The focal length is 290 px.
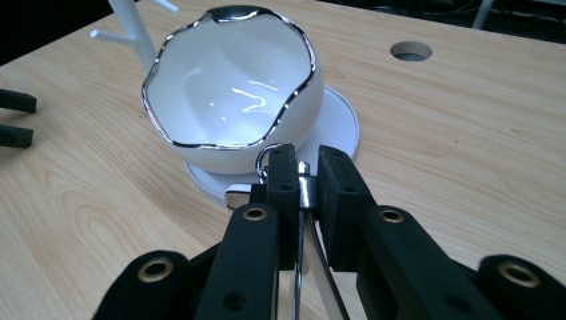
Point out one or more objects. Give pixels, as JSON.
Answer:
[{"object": "small metal clasp", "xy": [303, 190]}]

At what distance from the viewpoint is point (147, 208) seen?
0.251 metres

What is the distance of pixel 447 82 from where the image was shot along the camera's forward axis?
1.030ft

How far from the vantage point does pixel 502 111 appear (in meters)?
0.277

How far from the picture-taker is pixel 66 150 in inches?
12.39

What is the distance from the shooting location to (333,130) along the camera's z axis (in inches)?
10.56

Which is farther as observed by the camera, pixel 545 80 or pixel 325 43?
pixel 325 43

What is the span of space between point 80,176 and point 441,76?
1.293 feet

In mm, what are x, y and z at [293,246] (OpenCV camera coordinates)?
(3, 25, 82)

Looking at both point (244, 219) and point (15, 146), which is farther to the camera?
point (15, 146)

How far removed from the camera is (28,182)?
290 mm

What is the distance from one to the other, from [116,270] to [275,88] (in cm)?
19.7

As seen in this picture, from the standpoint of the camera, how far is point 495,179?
23.1 centimetres

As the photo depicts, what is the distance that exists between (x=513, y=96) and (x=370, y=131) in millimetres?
151

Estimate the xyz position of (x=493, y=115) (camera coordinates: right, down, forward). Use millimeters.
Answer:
(201, -43, 275)

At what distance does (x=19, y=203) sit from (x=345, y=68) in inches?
14.45

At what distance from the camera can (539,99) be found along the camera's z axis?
282mm

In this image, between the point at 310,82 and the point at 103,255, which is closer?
the point at 310,82
